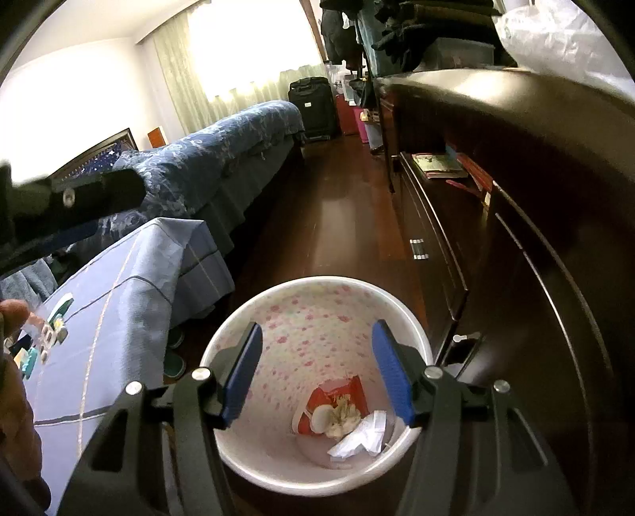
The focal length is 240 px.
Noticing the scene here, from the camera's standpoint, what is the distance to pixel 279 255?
3.489ft

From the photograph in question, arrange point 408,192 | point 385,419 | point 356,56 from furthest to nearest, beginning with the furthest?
point 356,56, point 408,192, point 385,419

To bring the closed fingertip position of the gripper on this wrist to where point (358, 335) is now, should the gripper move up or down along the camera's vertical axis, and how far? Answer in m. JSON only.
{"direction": "down", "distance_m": 0.058}

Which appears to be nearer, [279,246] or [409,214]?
[409,214]

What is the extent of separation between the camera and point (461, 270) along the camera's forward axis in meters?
0.310

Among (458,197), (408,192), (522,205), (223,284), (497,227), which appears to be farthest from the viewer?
(408,192)

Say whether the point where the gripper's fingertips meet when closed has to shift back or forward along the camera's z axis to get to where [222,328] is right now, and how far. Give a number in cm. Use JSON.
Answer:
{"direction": "forward", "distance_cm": 11.6}

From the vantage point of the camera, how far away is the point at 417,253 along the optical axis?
601 mm

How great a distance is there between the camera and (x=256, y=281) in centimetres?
96.7

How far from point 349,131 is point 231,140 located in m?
1.935

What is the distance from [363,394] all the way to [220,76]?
342.7 cm

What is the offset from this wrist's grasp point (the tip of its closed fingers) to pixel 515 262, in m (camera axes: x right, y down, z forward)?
(0.154, -0.037, 0.016)

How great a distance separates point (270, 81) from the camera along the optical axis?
7.435 feet

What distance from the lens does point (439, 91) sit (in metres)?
0.222

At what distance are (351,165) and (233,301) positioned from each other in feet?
4.373

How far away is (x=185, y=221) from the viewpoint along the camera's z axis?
0.414m

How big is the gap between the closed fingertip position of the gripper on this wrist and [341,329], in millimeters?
196

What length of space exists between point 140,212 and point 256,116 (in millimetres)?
852

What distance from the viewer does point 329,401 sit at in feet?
1.162

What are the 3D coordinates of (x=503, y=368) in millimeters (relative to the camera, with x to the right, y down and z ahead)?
(172, 98, 163)

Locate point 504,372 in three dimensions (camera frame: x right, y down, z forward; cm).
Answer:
(17.1, 10.1, 15.9)

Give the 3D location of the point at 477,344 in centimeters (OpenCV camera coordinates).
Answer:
(19.0, 9.7, 23.5)

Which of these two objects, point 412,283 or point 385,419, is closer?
point 385,419

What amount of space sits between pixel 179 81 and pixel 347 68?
2.586 meters

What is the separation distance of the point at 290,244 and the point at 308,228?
0.431 feet

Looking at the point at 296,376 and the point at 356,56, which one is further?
the point at 356,56

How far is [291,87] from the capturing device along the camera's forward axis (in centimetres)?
213.8
